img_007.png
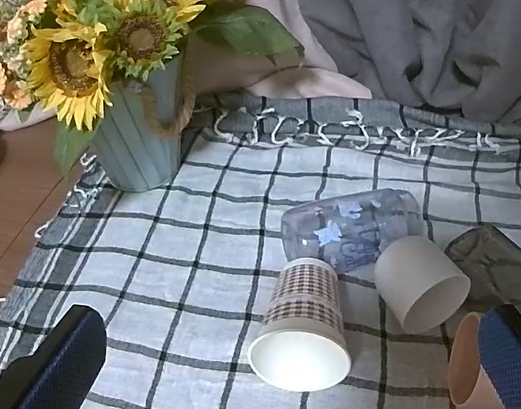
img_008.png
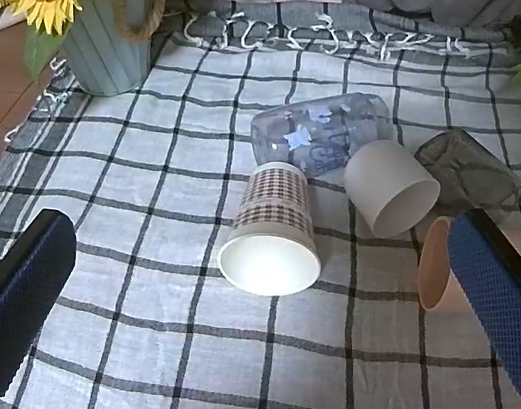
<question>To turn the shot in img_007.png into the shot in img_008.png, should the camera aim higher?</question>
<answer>no</answer>
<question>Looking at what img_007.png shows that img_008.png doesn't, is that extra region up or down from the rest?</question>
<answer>up</answer>
